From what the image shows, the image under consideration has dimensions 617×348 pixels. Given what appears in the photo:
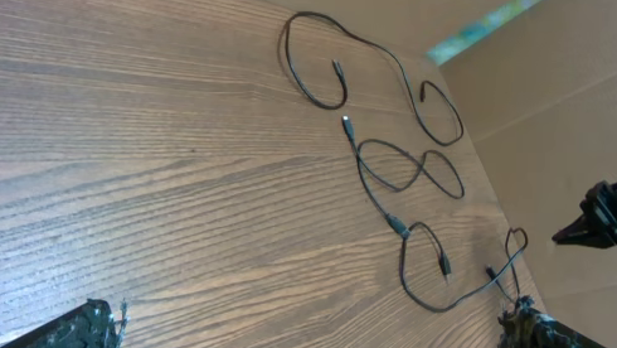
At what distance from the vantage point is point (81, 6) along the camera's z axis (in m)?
0.40

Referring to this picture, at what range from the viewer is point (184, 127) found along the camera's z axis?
0.42 metres

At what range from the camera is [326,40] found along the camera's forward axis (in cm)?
69.4

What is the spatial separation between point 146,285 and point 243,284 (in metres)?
0.09

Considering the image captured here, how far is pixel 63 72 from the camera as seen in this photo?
1.187 feet

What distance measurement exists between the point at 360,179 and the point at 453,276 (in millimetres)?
239

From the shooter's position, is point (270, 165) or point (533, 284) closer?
point (270, 165)

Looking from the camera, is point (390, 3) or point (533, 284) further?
point (533, 284)

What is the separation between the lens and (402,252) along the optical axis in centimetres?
59.6

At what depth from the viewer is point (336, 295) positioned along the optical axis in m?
0.47

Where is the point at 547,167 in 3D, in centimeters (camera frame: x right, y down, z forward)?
(51.2, -1.5, 86.4)

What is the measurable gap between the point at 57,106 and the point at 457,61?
2.970 ft

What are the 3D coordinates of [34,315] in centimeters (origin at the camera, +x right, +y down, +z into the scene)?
(-18.7, 9.7, 27.9)

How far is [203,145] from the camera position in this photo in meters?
0.43

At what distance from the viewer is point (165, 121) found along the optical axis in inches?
16.23

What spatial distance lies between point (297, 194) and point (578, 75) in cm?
69.4

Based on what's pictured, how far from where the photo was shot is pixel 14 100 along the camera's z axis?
0.33 metres

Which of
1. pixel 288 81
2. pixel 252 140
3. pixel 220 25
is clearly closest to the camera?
pixel 252 140

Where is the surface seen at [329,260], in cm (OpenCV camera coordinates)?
(2.5, 10.4, 49.1)

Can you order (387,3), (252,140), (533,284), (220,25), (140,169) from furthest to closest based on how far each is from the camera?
(533,284) > (387,3) > (220,25) > (252,140) > (140,169)

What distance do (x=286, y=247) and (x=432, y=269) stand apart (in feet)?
0.95

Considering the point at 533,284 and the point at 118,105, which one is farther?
the point at 533,284

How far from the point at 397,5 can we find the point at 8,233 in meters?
0.69
